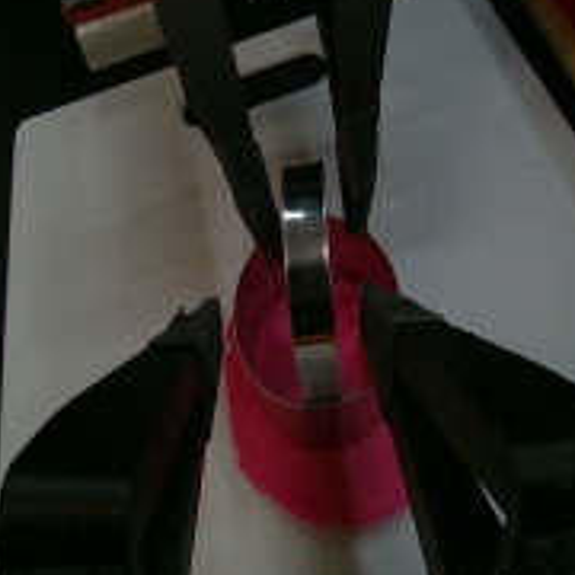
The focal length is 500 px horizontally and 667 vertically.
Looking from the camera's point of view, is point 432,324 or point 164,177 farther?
point 164,177

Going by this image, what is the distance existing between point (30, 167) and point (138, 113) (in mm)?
72

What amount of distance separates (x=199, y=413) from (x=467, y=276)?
15.3cm

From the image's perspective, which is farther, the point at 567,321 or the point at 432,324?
the point at 567,321

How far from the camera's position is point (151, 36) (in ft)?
1.075

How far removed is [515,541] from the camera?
0.245ft

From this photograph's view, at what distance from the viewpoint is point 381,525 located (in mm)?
188

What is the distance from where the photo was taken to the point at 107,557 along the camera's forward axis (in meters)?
0.070

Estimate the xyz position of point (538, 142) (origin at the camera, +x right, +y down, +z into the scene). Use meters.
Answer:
(0.128, -0.056, 0.259)

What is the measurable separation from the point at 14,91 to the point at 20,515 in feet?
1.110

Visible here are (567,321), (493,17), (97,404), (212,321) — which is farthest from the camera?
(493,17)

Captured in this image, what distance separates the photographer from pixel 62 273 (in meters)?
0.261

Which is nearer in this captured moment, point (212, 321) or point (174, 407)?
point (174, 407)

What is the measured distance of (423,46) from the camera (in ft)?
0.995

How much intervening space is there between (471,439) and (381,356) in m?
0.045

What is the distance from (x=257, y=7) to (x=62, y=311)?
0.666ft

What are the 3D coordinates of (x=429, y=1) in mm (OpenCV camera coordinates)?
(92, -139, 322)

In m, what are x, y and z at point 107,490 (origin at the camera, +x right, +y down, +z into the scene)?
(-0.026, 0.022, 0.071)

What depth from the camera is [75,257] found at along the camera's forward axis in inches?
10.43

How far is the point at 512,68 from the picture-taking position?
28.5 cm

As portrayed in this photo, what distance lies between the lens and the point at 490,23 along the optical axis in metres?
0.305

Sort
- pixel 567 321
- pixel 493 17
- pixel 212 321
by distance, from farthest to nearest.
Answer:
pixel 493 17
pixel 567 321
pixel 212 321

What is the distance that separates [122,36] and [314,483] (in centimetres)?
25.3
